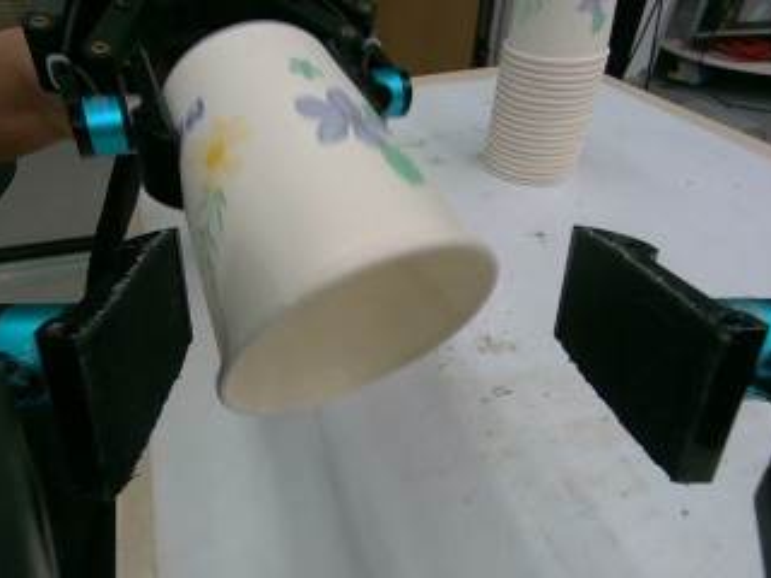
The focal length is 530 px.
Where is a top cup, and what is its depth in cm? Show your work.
Position in the image: (560, 30)
Edges: (509, 28), (610, 28)
Span in pixels = 610 − 509 = 101 px
Real span ≈ 6.5 cm
Distance = focal length × real span ÷ span in pixels = 530 × 6.5 ÷ 101 = 34.1 cm
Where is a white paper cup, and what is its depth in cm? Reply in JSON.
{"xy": [348, 273], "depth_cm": 8.7}
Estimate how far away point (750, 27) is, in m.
2.363
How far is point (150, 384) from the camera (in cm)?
8.8
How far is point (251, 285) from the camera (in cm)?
9.6
